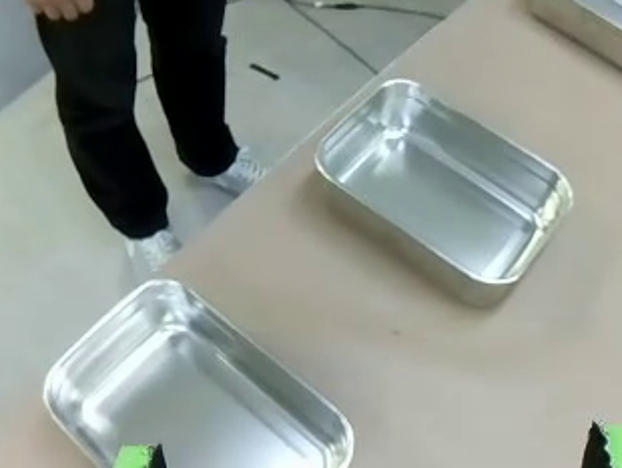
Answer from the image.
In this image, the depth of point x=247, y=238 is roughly fifty-seven centimetres.
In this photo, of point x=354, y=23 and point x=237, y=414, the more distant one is point x=354, y=23.
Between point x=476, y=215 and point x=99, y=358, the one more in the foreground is point x=99, y=358.
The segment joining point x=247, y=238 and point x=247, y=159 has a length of one hundred twelve centimetres.
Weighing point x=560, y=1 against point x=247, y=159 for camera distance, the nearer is point x=560, y=1.
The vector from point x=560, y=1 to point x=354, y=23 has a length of one hundred thirty-seven centimetres.
